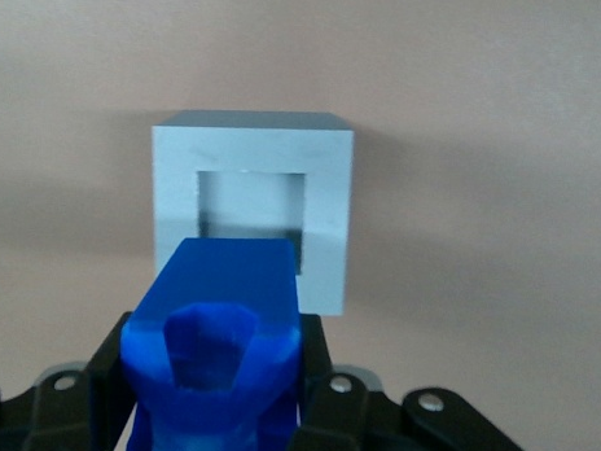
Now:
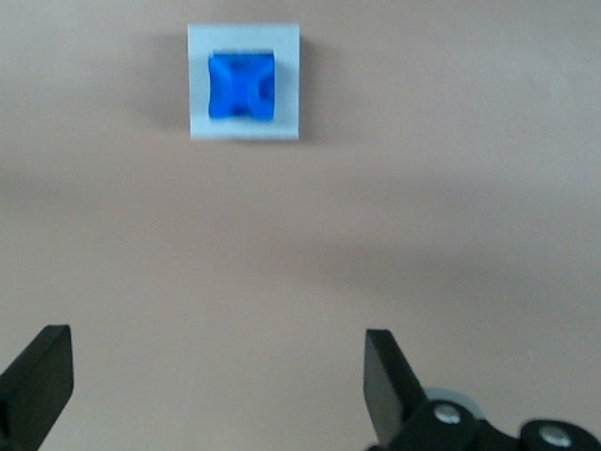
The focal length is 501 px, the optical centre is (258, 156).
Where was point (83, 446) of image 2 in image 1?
out of view
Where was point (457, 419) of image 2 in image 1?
on the gripper
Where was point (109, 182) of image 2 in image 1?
[41, 332]
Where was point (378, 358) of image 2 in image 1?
on the gripper
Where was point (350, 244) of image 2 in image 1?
hidden
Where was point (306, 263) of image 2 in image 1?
out of view
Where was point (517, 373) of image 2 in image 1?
out of view
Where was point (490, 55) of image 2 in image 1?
out of view
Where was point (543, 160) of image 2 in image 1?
out of view
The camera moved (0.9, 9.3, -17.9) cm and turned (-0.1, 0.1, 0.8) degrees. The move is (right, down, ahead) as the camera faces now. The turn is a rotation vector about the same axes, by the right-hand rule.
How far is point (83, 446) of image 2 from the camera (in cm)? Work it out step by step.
In image 1: out of view, so can't triangulate
Depth by eye ≈ 55.9 cm
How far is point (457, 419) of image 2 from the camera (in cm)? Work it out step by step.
In image 1: it moves with the camera, so can't triangulate
Depth by eye ≈ 9.4 cm
